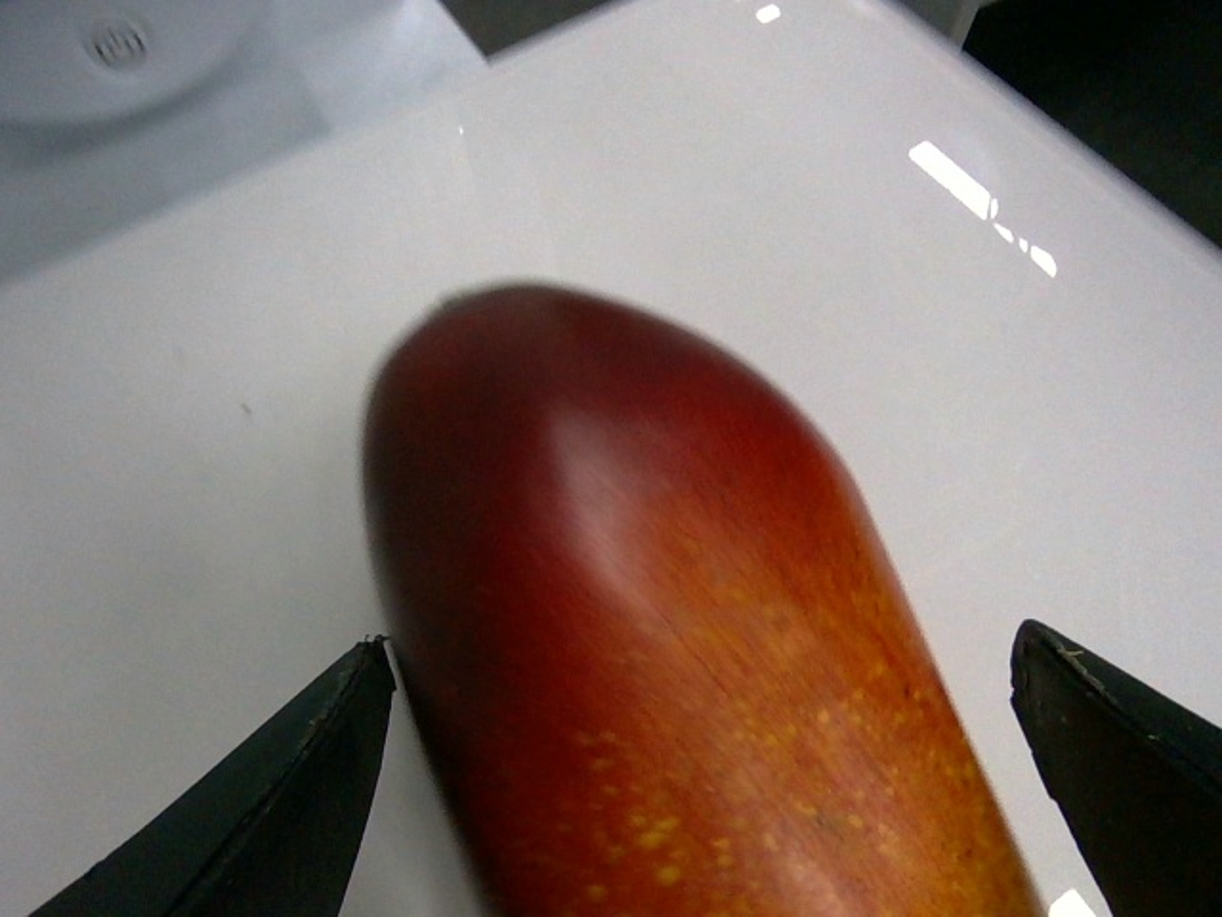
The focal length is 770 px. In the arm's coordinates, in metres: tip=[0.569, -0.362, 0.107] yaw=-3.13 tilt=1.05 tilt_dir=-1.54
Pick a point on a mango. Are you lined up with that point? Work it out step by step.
Mango: pixel (669, 650)
Where the gripper would land, going straight down: (695, 647)
Gap right in the picture ≈ -0.003 m
Gap up in the picture ≈ -0.009 m
Picture right, in the arm's axes = (cos(yaw), sin(yaw)) = (cos(-3.13), sin(-3.13)) = (-1.000, -0.012)
Picture up, in the arm's axes = (-sin(yaw), cos(yaw)) = (0.012, -1.000)
Move = gap right * picture right + gap up * picture up = -0.003 * (-1.000, -0.012) + (-0.009) * (0.012, -1.000) = (0.003, 0.009) m
Target = tip + move = (0.569, -0.362) + (0.003, 0.009) = (0.572, -0.353) m
Distance to move = sqrt(0.003^2 + 0.009^2) = 0.009 m
Lined up (within 0.02 m)? 0.009 < 0.02, so yes
